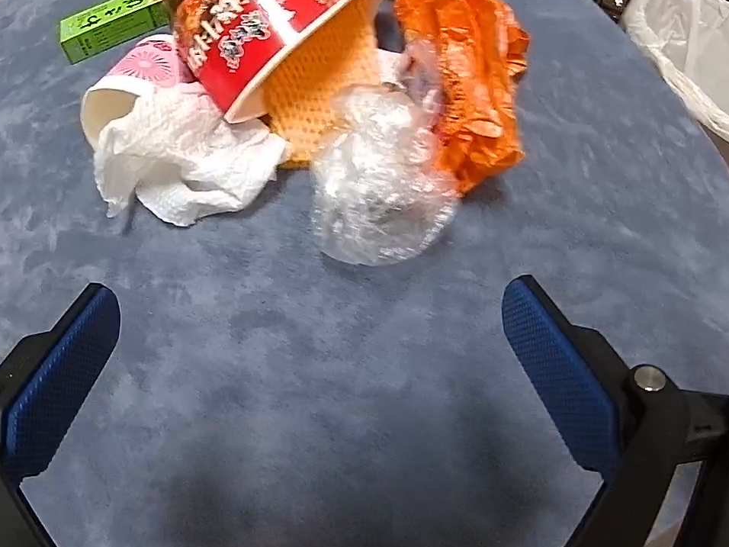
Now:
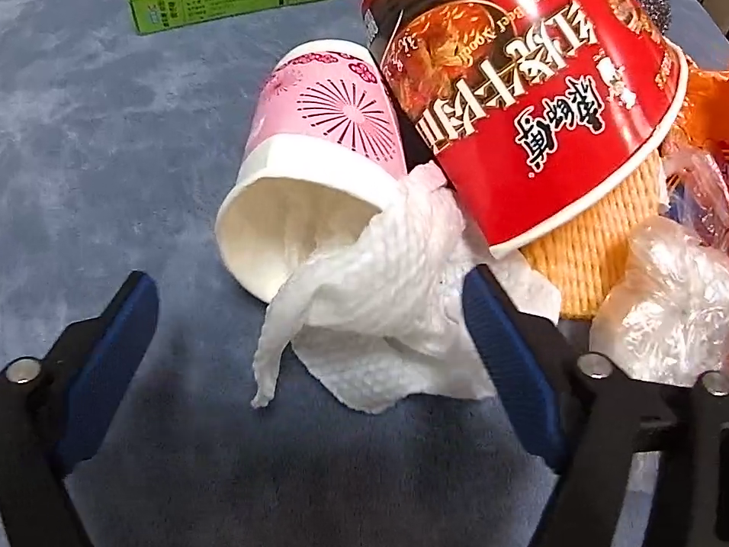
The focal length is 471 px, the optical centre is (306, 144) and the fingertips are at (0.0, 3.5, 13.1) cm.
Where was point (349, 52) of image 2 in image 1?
[159, 39]
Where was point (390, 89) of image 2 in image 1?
[178, 52]
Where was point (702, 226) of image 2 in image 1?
[422, 89]
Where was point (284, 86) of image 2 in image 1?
[120, 61]
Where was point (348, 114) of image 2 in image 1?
[141, 64]
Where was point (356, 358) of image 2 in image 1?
[164, 190]
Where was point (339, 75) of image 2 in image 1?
[146, 49]
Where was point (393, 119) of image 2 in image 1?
[176, 65]
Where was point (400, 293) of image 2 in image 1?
[153, 132]
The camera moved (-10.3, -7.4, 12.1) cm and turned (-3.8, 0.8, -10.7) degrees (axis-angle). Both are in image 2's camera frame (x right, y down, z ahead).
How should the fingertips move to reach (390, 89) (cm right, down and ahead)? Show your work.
In image 1: (178, 52)
Lens distortion: small
Corrected for the turn = (178, 52) rotated by (3.8, -0.8, 10.7) degrees = (191, -5)
Disparity in x = 191 - 390 = -199 px
Pixels from centre = 191 - 306 = -115 px
Depth = (focal length × move right - pixels from centre × move ahead) / disparity = (471 × (-10.3) - (-115) × 12.1) / (-199) = (-4851.3 - (-1391.5)) / (-199) = -3459.8 / (-199) = 17.4 cm
Right of the camera = (x - centre x) × depth / focal length = (390 - 306) × 17.4 / 471 = 3.1 cm
Down from the camera = (y - centre y) × depth / focal length = (89 - 144) × 17.4 / 471 = -2.0 cm
From the fingertips = (right, down, depth) - fingertips = (3.1, -2.0, 17.4) - (0.0, 3.5, 13.1) = (3.1, -5.5, 4.3) cm
Would closing now pinch that exact spot? no
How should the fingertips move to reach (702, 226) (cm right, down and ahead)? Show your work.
In image 1: (422, 89)
Lens distortion: too large to triangulate
Depth ≈ 14.7 cm
Right of the camera ≈ 17.1 cm
Down from the camera ≈ 3.6 cm
From the fingertips = (right, down, depth) - fingertips = (17.1, 3.6, 14.7) - (0.0, 3.5, 13.1) = (17.1, 0.1, 1.6) cm
Would closing now pinch that exact spot? no
